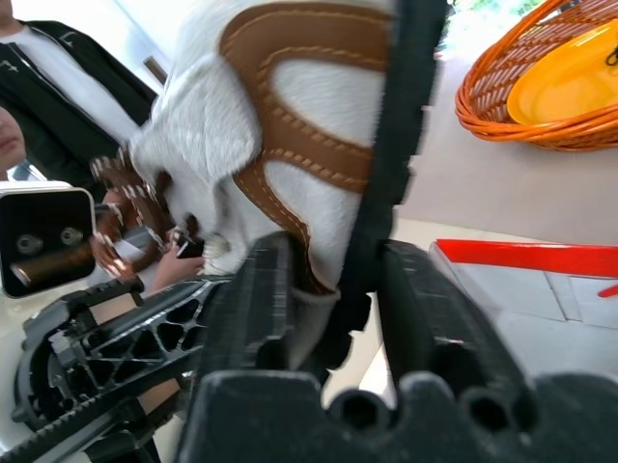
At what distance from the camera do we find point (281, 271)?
8.2 centimetres

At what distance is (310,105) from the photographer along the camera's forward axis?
8.8 cm

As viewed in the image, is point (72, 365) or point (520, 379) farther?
point (72, 365)

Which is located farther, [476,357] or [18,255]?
[18,255]

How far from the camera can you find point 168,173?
12.9 cm

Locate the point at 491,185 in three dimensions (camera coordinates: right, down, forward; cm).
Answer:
(20.0, -5.1, 41.1)

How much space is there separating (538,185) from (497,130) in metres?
0.07

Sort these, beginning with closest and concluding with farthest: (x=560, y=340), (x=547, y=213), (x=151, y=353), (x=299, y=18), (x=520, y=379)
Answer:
(x=520, y=379) → (x=299, y=18) → (x=151, y=353) → (x=560, y=340) → (x=547, y=213)

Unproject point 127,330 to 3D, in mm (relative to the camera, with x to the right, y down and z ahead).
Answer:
(-54, 30, 115)

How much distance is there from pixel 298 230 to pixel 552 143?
370 millimetres

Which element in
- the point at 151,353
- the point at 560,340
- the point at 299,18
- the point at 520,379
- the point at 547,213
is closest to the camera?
the point at 520,379

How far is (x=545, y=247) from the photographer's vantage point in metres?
0.22

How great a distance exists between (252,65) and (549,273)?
0.750 ft

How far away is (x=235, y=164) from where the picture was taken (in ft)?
0.32

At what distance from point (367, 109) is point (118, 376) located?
10.2 cm

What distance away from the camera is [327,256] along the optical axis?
0.321ft

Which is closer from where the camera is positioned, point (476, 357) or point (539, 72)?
point (476, 357)

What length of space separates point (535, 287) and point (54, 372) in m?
0.27

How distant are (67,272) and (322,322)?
111 millimetres

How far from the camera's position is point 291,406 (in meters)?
0.05

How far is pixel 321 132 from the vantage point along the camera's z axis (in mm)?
88

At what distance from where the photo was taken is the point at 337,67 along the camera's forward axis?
0.280ft

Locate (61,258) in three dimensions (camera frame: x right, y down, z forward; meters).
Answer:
(-0.098, 0.011, 0.152)
